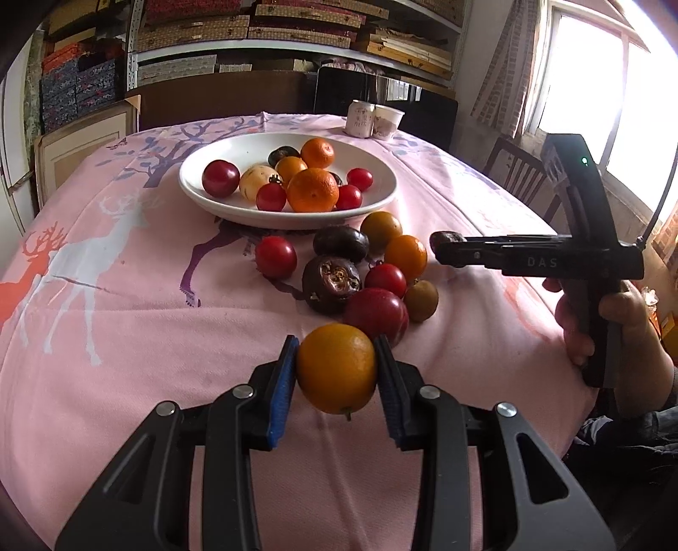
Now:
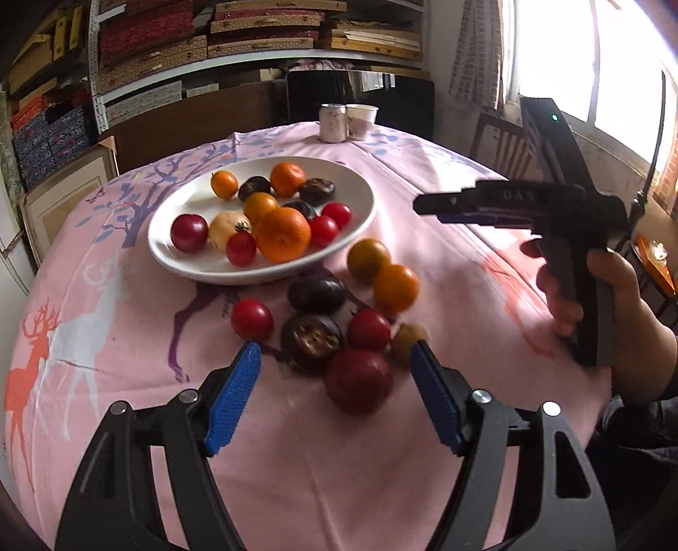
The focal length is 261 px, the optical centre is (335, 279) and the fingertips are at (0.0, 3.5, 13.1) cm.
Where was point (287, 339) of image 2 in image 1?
[310, 276]
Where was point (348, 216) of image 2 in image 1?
[372, 191]
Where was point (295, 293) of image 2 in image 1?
[322, 239]
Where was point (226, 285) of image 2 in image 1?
[253, 226]
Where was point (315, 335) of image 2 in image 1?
[338, 274]
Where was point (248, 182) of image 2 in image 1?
[280, 150]
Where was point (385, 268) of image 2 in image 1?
[398, 238]
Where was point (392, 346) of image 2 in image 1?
[405, 299]
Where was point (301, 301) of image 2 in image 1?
[327, 246]
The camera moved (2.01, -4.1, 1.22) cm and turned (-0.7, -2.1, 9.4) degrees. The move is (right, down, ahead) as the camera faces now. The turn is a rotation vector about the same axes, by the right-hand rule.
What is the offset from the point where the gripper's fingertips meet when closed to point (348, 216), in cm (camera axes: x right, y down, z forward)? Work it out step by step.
Same point in image 1: (372, 191)
Lens distortion: too large to triangulate
Depth by eye ≈ 25.5 cm
Right of the camera = (x - centre x) · depth / focal length = (348 - 335) · 25.5 / 261 = 1.3 cm
Down from the camera = (y - centre y) · depth / focal length = (216 - 279) · 25.5 / 261 = -6.2 cm
From the fingertips = (right, down, depth) - fingertips = (1.3, -6.2, 25.5) - (0.0, 3.5, 13.1) = (1.3, -9.7, 12.4) cm
If I closed now, would that point be between the fingertips? no
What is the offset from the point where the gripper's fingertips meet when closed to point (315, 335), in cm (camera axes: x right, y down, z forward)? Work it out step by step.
Same point in image 1: (338, 274)
Lens distortion: small
Corrected for the turn = (338, 274) rotated by (0.7, 2.1, -9.4) degrees = (346, 270)
Shift in y = 270 - 335 = -65 px
Pixels from centre = 270 - 279 = -9 px
Depth = (focal length · move down - pixels from centre · move ahead) / shift = (261 · (-4.1) - (-9) · 1.22) / (-65) = (-1070.1 - (-10.98)) / (-65) = -1059.12 / (-65) = 16.3 cm
Right of the camera = (x - centre x) · depth / focal length = (315 - 335) · 16.3 / 261 = -1.2 cm
Down from the camera = (y - centre y) · depth / focal length = (335 - 279) · 16.3 / 261 = 3.5 cm
From the fingertips = (right, down, depth) - fingertips = (-1.2, 3.5, 16.3) - (0.0, 3.5, 13.1) = (-1.2, 0.0, 3.2) cm
If I closed now, would that point be between the fingertips? no
